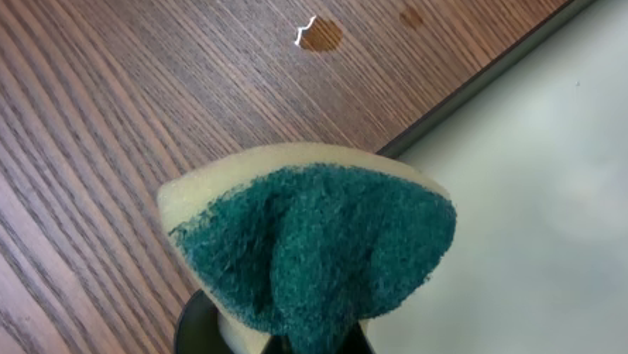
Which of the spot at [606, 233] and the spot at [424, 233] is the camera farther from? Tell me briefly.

My answer is the spot at [606, 233].

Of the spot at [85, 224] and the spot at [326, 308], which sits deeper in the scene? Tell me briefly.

The spot at [85, 224] is further.

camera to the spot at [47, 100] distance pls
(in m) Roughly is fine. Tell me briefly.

It's 0.20 meters away.

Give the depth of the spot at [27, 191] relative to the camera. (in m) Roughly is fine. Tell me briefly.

0.20 meters or so.

